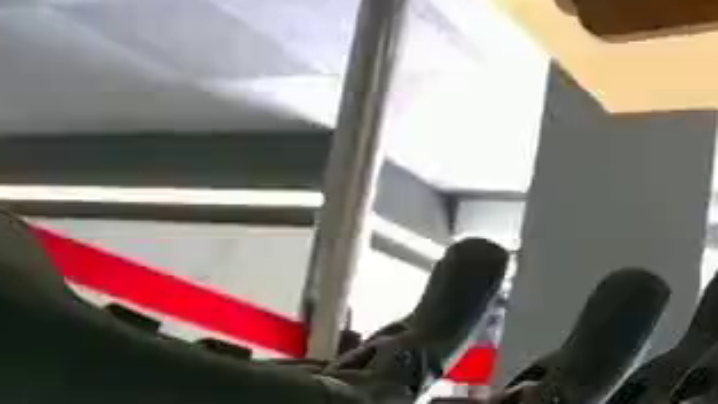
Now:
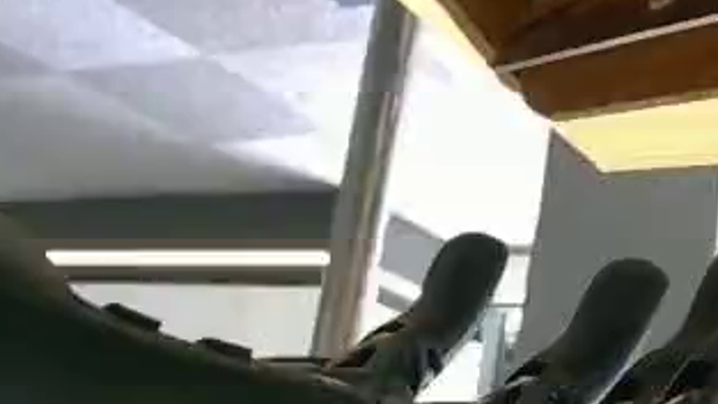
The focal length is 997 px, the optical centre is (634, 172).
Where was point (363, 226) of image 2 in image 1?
[357, 170]
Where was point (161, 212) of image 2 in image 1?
[150, 149]
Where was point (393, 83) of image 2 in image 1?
[389, 24]
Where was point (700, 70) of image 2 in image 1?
out of view
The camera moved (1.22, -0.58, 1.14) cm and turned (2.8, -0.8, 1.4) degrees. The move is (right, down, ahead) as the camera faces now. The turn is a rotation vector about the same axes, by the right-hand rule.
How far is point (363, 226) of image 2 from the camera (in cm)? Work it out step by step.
Match in image 1: (357, 170)
Lens distortion: small
With the camera's turn undone = (357, 170) rotated by (-2.8, 0.8, -1.4) degrees = (372, 225)
Parallax in x = 372 - 363 = 9 px, too small to triangulate
Depth: about 139.3 cm
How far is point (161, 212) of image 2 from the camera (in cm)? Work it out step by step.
Match in image 1: (150, 149)
Lens distortion: small
With the camera's turn undone = (150, 149) rotated by (-2.8, 0.8, -1.4) degrees = (167, 209)
Parallax in x = 167 - 161 = 6 px, too small to triangulate
Depth: about 329.3 cm
